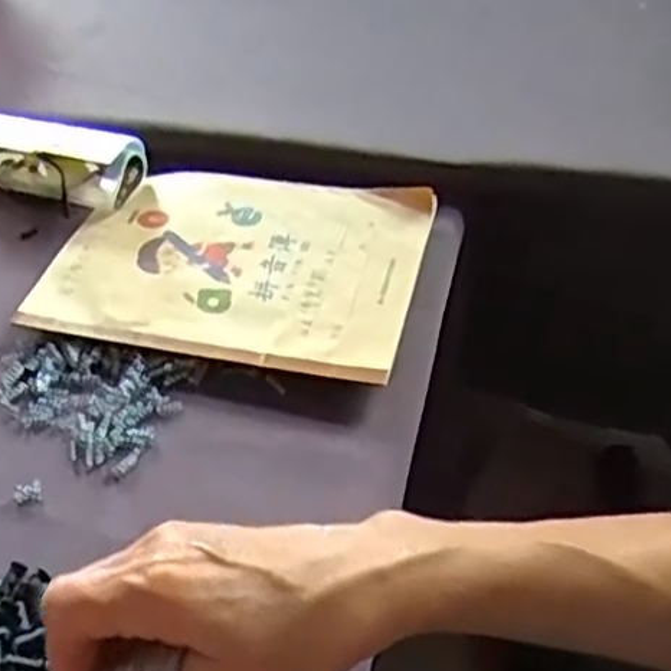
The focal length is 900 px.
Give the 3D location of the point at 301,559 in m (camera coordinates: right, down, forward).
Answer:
(-0.012, 0.075, 0.304)

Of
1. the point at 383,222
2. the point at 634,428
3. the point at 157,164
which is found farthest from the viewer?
the point at 634,428

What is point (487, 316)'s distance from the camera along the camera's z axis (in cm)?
67.1

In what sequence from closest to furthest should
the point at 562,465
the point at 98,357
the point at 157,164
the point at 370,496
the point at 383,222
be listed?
the point at 370,496
the point at 98,357
the point at 383,222
the point at 157,164
the point at 562,465

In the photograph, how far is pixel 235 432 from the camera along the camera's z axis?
445mm

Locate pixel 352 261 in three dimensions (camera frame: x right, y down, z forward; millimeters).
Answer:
(8, -41, 510)

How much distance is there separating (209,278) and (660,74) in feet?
1.599

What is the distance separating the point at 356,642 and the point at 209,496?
143mm

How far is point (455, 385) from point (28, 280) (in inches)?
14.26

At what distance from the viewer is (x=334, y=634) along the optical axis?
29.7cm

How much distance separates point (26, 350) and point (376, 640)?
0.885 feet

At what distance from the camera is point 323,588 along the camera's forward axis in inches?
11.56

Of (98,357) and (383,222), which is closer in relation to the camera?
(98,357)

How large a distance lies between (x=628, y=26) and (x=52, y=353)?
539 mm

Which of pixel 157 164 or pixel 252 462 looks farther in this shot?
pixel 157 164

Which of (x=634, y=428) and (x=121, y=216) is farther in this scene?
(x=634, y=428)

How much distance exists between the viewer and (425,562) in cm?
30.6

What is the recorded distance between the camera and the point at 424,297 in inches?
19.84

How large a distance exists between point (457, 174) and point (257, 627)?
34.6 centimetres

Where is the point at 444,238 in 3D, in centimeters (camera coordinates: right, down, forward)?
(6.3, -5.7, 54.3)

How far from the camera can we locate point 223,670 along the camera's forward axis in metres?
0.291

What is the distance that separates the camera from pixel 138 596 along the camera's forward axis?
288 millimetres

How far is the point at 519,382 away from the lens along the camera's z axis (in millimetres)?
726
